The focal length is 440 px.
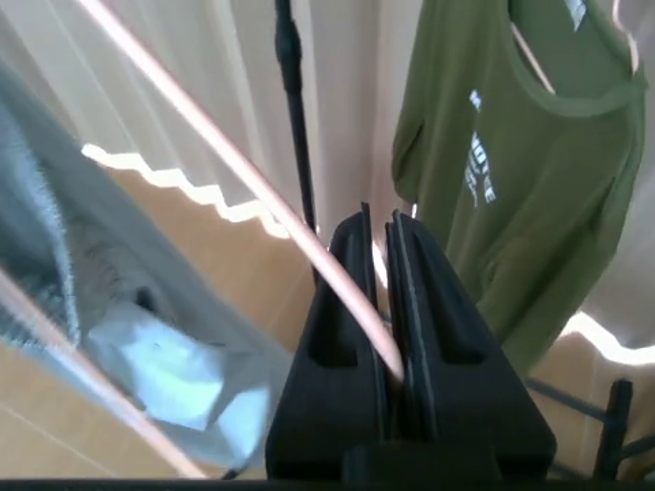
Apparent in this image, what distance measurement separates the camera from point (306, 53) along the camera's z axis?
780 mm

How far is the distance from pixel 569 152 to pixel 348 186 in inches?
30.80

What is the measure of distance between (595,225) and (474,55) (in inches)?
9.78

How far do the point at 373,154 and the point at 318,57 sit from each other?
27.2 centimetres

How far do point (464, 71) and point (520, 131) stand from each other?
143 mm

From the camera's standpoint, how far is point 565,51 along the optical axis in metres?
0.314

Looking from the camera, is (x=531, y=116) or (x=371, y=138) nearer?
(x=531, y=116)

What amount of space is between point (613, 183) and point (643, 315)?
0.814 meters

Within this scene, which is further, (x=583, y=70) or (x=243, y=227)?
(x=243, y=227)

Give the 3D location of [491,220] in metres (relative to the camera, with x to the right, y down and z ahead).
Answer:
(0.170, -0.026, 0.449)

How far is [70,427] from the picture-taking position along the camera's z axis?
3.572 feet

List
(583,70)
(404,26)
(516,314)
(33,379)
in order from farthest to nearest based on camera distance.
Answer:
(33,379) → (404,26) → (516,314) → (583,70)

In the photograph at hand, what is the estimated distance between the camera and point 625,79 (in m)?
0.261

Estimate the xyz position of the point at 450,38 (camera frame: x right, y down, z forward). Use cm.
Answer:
(14.2, -23.7, 50.1)

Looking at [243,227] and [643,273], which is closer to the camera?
[643,273]

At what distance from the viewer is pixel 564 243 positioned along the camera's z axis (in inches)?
12.97

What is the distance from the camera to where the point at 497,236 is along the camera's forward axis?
1.442ft

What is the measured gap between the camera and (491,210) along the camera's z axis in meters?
0.447

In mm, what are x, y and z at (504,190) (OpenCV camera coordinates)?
(172, -54, 423)

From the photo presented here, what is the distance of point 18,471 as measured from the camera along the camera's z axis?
1.059 metres

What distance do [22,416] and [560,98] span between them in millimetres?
1326

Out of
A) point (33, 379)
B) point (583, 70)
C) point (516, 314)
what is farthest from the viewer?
point (33, 379)

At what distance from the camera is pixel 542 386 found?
3.309 feet
